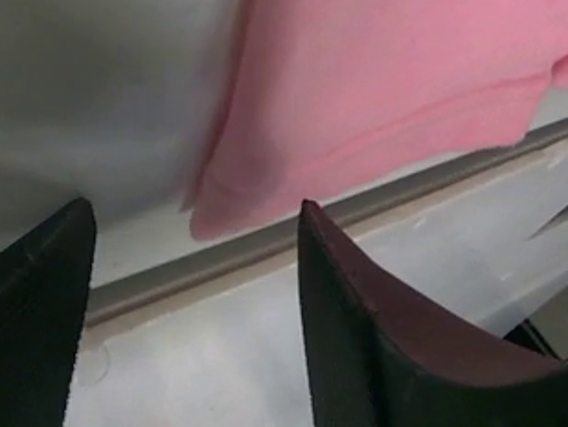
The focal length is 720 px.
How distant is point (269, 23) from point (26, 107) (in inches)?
1.75

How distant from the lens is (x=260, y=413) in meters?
0.433

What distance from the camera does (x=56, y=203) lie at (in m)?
0.138

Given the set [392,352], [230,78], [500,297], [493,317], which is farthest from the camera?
[493,317]

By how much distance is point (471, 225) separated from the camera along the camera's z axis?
0.321m

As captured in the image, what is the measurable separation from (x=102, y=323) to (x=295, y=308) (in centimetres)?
9.9

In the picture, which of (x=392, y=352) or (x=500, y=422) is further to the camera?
(x=392, y=352)

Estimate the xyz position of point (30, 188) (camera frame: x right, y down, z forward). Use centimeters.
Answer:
(-4.6, -0.4, 12.9)

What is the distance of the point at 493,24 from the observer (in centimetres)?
17.6

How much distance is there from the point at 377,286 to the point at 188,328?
12.7 centimetres

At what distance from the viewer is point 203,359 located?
0.261m

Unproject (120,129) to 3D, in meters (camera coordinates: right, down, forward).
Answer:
(-0.030, -0.015, 0.129)

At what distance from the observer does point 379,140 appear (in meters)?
0.189

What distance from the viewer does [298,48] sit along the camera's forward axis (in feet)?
0.445

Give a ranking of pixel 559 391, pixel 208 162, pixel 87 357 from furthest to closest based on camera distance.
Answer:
pixel 87 357
pixel 208 162
pixel 559 391

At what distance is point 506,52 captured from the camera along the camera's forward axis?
19.2 centimetres

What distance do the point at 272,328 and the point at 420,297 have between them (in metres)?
0.182

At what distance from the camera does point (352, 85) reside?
159 millimetres

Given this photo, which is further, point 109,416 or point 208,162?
point 109,416

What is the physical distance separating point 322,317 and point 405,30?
0.242 feet

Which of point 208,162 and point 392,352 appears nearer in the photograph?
point 392,352

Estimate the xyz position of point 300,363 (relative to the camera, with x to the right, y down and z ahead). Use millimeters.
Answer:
(7, 73, 369)

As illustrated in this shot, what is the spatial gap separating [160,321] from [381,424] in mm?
134
